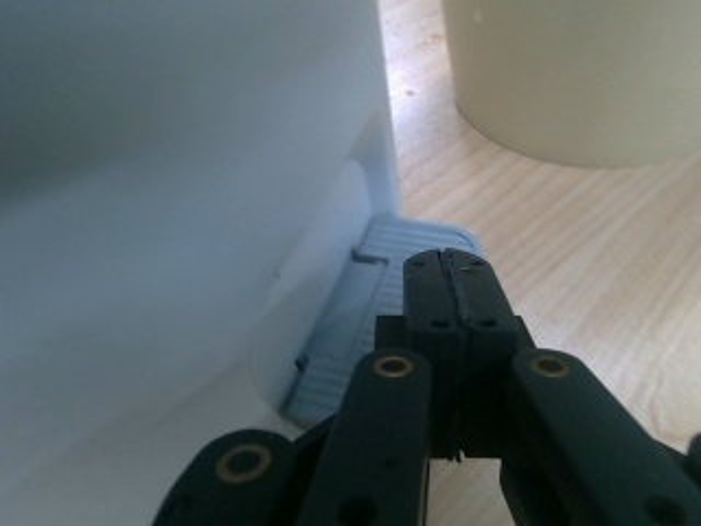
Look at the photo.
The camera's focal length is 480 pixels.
Prompt: Compute the depth of the spot at (697, 316) in camera coordinates. I need it in mm.
Response: about 141 millimetres

Prompt: In this photo, does the spot at (412, 69) lie less than 500 millimetres from the point the shot was taken from? Return a boolean.
Response: true

Prompt: Depth-wise, the spot at (535, 73) or the spot at (697, 347): which comes first?
Response: the spot at (697, 347)

Prompt: From where the camera stands, is the spot at (553, 55) or the spot at (653, 378) closer?
Response: the spot at (653, 378)

Prompt: 110 millimetres — is the spot at (660, 275) closer than that to the camera? Return a boolean.
Response: false

Prompt: Measure how far the spot at (697, 316) and the spot at (653, 378) are from each other. I need it in mm.
Response: about 27 millimetres

Prompt: Distance between the spot at (660, 275) and the spot at (412, 69) please
I need it in mm.
Response: about 167 millimetres

